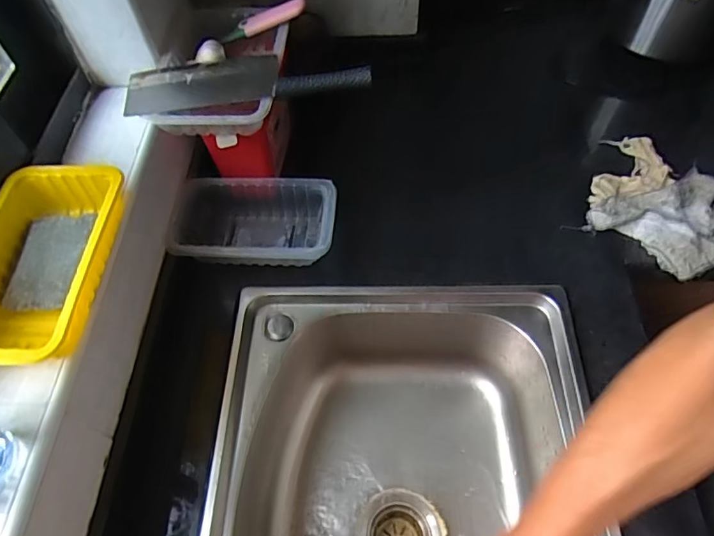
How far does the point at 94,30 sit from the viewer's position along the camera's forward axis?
0.575m

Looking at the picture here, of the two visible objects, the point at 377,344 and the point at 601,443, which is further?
the point at 377,344

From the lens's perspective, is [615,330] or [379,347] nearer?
[615,330]

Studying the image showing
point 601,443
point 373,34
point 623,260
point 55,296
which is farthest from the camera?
point 373,34

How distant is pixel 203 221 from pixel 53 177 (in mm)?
215

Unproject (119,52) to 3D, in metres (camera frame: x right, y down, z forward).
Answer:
(-0.293, -0.265, 0.598)

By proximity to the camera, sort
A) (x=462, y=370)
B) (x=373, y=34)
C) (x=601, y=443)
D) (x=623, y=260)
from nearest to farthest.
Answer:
1. (x=601, y=443)
2. (x=623, y=260)
3. (x=462, y=370)
4. (x=373, y=34)

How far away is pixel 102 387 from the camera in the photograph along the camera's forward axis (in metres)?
0.496

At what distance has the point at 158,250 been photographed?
608 millimetres

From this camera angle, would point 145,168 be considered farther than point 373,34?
No

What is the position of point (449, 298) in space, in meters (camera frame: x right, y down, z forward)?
(0.117, 0.040, 0.627)

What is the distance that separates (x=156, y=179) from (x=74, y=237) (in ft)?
0.528

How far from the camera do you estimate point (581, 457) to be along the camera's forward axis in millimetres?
336

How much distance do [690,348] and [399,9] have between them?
0.693m

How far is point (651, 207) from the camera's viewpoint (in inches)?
26.42

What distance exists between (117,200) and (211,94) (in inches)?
6.61

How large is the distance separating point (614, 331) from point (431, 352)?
0.806ft

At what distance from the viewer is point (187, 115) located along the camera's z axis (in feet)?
1.802

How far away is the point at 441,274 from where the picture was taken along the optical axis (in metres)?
0.644

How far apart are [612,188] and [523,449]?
37.8cm

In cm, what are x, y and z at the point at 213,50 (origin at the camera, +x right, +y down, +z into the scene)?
(-18.4, -27.6, 62.5)

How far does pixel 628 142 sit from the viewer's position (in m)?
0.737

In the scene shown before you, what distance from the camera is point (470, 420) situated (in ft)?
2.340
